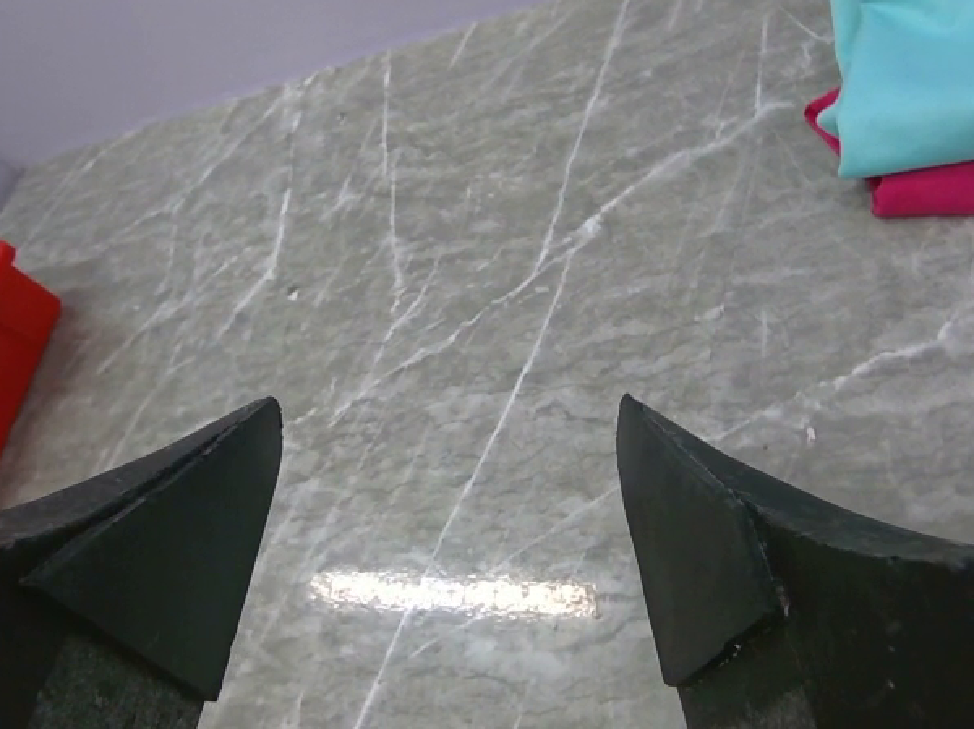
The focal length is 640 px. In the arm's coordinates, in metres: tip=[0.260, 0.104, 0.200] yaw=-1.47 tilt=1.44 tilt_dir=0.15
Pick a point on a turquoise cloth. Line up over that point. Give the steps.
Turquoise cloth: at (900, 117)
Going straight down, the gripper lands at: (619, 576)
Error right in the picture ≈ 0.175 m
Error up in the picture ≈ 0.198 m
Picture right, in the arm's axes = (cos(yaw), sin(yaw)) = (cos(-1.47), sin(-1.47)) = (0.101, -0.995)
Picture up, in the arm's axes = (-sin(yaw), cos(yaw)) = (0.995, 0.101)
Move = error right × picture right + error up × picture up = 0.175 × (0.101, -0.995) + 0.198 × (0.995, 0.101) = (0.215, -0.154) m
Target = tip + move = (0.260, 0.104) + (0.215, -0.154) = (0.475, -0.050) m
Distance to move = √(0.215² + (-0.154)²) = 0.264 m
Lined up already (within 0.02 m)? 0.264 ≥ 0.02, so no
